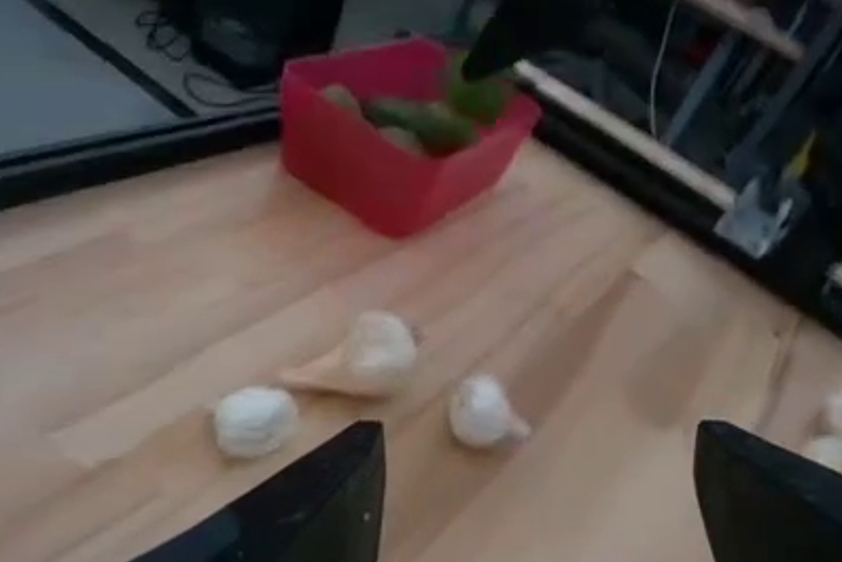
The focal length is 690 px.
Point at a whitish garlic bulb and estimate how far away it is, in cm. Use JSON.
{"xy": [255, 414], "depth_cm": 28.7}
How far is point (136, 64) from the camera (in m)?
2.153
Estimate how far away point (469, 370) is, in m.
0.392
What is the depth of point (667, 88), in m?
3.286
